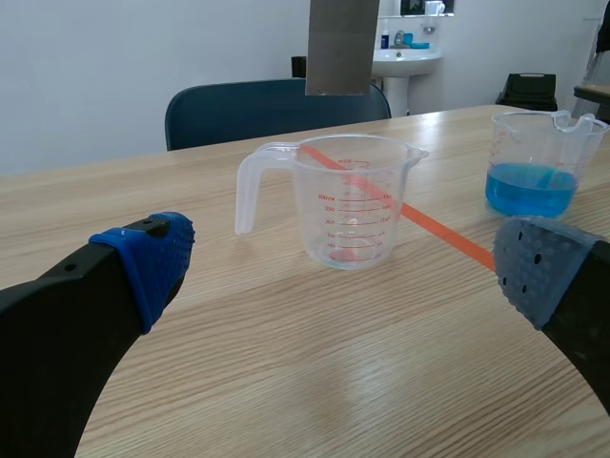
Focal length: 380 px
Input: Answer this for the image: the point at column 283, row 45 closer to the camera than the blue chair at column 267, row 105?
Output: no
